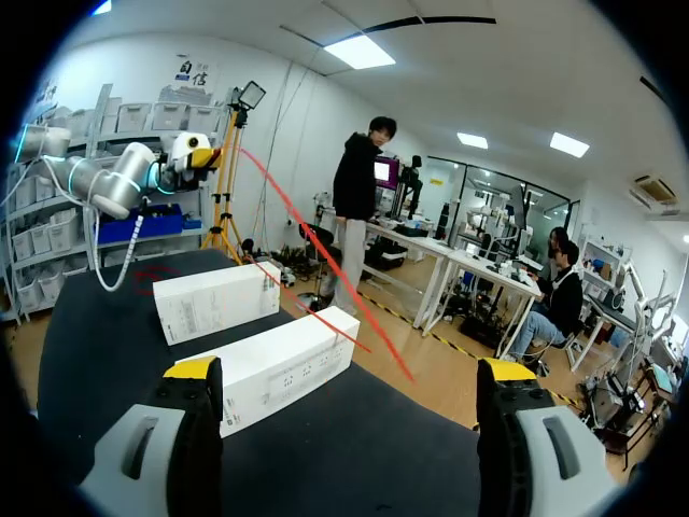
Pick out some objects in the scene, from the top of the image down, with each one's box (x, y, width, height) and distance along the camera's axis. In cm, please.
- yellow tripod: [201, 109, 46, 155], 173.4 cm
- ceiling light panel: [458, 132, 30, 17], 354.3 cm
- computer monitor: [375, 157, 24, 33], 226.2 cm
- computer monitor: [509, 185, 17, 44], 153.0 cm
- white desk: [364, 223, 89, 106], 169.6 cm
- white desk: [423, 250, 119, 109], 154.5 cm
- white cardboard box: [153, 263, 127, 83], 33.3 cm
- white cardboard box: [187, 307, 173, 130], 23.1 cm

